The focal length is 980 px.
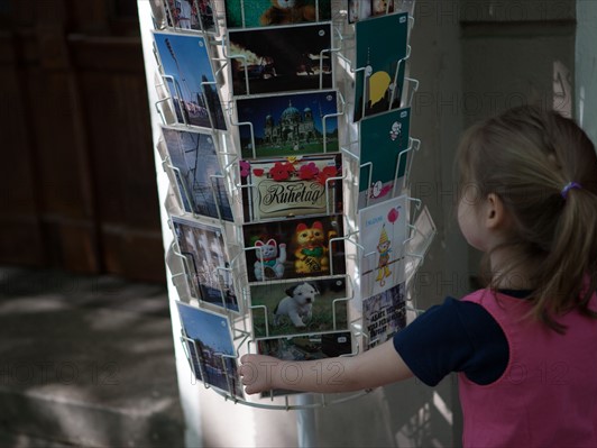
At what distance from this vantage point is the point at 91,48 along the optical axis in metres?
3.90

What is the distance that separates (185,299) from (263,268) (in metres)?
0.27

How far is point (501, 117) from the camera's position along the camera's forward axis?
1538 mm

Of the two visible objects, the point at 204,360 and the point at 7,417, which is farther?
the point at 7,417

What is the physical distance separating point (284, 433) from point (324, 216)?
2.65 ft

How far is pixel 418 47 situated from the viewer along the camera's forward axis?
2.26 metres

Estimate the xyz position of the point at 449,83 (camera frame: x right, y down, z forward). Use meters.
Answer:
(0.37, -0.34, 2.38)

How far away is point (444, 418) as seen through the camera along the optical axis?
2.54 metres

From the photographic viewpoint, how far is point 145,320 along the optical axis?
3904mm

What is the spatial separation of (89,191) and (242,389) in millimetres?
2384

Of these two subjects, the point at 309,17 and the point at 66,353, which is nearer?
the point at 309,17

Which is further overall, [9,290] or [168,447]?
[9,290]

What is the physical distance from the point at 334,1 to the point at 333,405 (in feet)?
3.47

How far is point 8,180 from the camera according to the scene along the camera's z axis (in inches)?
171

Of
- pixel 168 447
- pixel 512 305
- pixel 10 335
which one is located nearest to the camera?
pixel 512 305

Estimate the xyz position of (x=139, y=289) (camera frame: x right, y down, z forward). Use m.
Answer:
(-0.67, 0.28, 4.15)

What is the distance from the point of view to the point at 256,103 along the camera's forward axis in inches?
65.6

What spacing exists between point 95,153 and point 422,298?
2.07 m

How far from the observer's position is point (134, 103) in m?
3.89

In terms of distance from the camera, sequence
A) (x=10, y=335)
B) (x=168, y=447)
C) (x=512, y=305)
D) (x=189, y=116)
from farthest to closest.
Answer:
(x=10, y=335)
(x=168, y=447)
(x=189, y=116)
(x=512, y=305)

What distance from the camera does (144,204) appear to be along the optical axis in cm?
402

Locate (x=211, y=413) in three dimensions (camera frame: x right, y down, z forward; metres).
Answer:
(-0.22, 0.48, 2.50)

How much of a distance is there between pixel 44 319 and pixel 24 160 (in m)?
0.73
